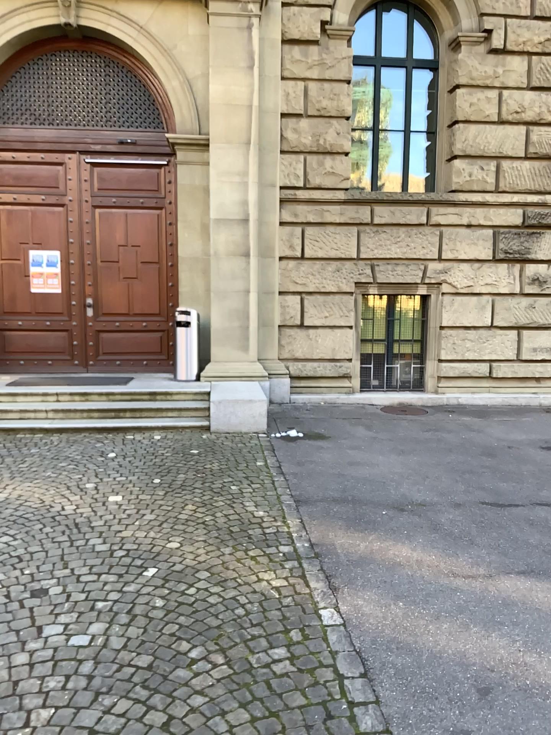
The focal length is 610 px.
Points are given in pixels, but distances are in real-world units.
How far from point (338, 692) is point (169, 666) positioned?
0.76 meters

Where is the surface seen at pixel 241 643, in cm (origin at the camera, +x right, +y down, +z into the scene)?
(-16, 136, 293)

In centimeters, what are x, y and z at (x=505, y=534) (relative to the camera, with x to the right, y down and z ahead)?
(160, 121, 425)

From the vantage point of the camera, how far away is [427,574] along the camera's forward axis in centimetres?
364

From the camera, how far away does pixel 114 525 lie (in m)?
4.32

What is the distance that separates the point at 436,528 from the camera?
4.36m

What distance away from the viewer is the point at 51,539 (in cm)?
407

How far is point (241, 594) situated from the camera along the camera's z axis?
340 centimetres

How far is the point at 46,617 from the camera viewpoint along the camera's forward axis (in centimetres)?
314

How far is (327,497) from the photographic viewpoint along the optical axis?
4.98 metres

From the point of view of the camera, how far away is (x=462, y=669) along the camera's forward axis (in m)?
2.74

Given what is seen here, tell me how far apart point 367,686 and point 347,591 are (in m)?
0.82

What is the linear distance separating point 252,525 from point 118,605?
1.33 meters

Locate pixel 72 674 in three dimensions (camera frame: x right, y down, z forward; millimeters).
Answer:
(-895, 1392, 2697)

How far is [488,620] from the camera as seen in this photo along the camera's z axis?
3.14m
